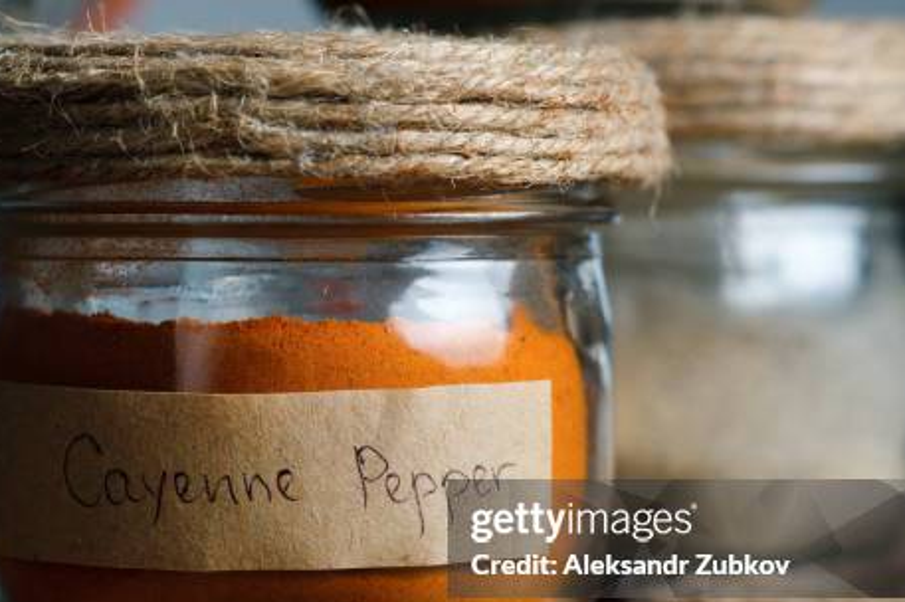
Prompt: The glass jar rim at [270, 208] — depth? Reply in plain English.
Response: It's about 297 millimeters away.

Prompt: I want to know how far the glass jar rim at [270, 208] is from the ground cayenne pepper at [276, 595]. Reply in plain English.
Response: Straight line: 45 millimeters.

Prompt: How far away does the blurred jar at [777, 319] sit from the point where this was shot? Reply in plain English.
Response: Close to 400 millimeters.

